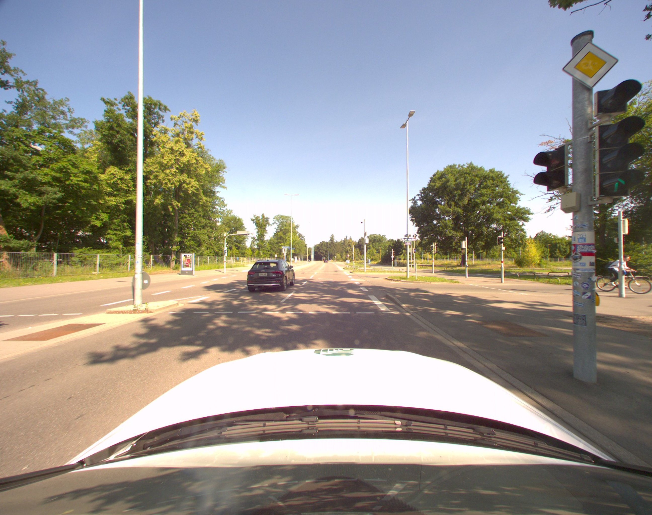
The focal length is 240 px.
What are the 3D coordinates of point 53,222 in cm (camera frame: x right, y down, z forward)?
(-2629, -313, 2314)

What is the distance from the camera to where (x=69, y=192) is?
22.6m

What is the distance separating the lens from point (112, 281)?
18697 millimetres

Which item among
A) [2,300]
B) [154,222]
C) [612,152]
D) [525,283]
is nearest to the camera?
[612,152]

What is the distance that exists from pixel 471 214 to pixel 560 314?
41.1 metres

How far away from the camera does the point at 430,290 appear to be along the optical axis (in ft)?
40.2

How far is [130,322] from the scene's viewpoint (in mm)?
6199

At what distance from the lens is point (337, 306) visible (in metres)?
7.78

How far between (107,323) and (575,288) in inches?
770

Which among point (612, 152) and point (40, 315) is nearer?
point (612, 152)

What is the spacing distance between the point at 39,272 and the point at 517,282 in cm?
3586

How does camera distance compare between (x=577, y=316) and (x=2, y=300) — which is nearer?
(x=577, y=316)

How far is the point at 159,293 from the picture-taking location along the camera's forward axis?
11916 millimetres

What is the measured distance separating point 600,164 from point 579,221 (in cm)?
2466

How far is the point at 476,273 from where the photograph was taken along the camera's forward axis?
2687cm

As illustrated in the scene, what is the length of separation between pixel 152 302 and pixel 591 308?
13769 mm

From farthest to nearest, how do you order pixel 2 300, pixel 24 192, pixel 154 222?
pixel 154 222 → pixel 24 192 → pixel 2 300

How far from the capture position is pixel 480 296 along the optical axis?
9549 mm

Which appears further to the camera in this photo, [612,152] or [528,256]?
[528,256]

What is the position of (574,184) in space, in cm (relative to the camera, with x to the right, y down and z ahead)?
(2082, -600, 2079)

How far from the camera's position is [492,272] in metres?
26.9

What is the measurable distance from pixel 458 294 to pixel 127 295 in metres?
14.8

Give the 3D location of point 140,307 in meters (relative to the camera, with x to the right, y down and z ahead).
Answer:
(-5.81, 1.57, 7.46)
